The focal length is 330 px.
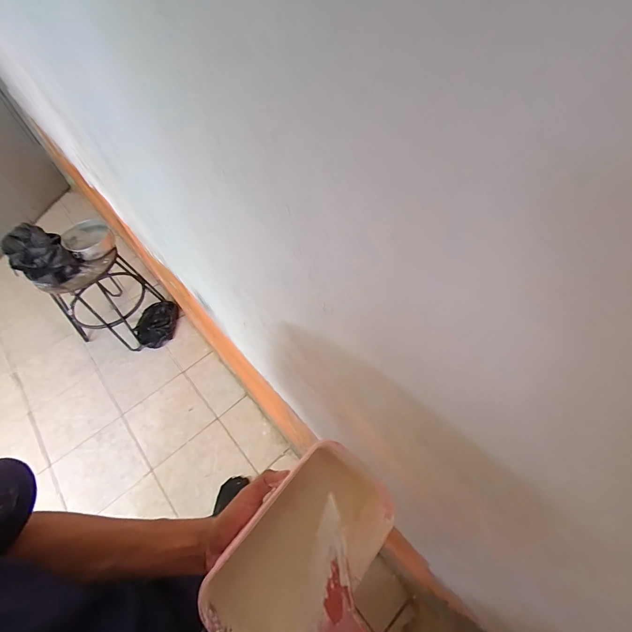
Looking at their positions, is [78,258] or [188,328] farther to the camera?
[188,328]

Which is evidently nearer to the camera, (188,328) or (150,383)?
(150,383)

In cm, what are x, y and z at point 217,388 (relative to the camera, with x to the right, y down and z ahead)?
(-45.8, 33.6, 152.1)

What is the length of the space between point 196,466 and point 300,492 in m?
1.109

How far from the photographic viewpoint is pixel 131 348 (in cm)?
166.5

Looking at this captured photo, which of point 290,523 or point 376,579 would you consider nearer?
point 290,523

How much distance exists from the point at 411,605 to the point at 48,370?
1.891 metres

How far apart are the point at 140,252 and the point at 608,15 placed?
176.9cm

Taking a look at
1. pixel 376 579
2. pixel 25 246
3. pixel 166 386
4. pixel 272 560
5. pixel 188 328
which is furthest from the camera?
pixel 188 328

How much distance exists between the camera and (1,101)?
1566 mm

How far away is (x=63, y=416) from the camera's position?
1.516 m

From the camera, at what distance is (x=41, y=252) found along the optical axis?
4.090 ft

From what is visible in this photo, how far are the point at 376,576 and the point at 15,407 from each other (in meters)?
1.742

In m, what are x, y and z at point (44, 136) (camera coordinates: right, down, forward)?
(-1.575, -1.041, 1.904)

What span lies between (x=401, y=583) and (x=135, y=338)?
1549 mm

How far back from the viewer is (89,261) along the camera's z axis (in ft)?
4.390

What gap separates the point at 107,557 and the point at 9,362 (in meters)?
1.945

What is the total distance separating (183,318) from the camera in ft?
5.769

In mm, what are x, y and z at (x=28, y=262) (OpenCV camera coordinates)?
(-1091, -202, 1245)

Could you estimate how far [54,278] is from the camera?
50.86 inches

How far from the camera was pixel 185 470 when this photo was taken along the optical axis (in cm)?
131.7

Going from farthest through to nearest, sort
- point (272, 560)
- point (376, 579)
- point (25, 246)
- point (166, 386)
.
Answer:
point (166, 386), point (25, 246), point (376, 579), point (272, 560)

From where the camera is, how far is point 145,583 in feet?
1.173
